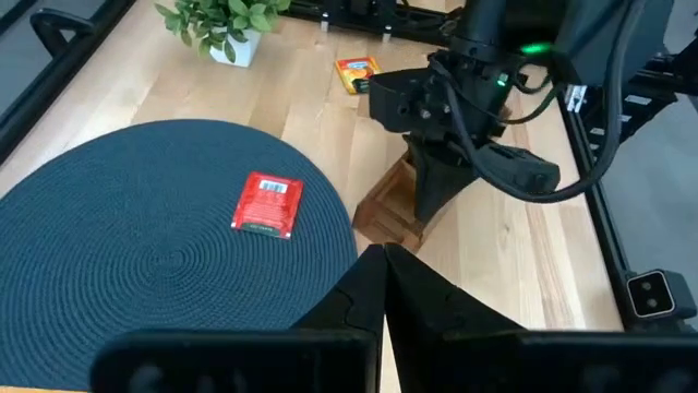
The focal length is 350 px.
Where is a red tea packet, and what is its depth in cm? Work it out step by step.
Location: (269, 198)
Edge pixels: (240, 199), (296, 210)
Span in pixels = √((296 - 240)² + (210 - 199)²) = 57 px
Actual span ≈ 6.6 cm
Depth = focal length × actual span / span in pixels = 350 × 6.6 / 57 = 40.5 cm
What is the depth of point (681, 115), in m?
2.05
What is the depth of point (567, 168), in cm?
50.7
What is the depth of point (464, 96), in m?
0.26
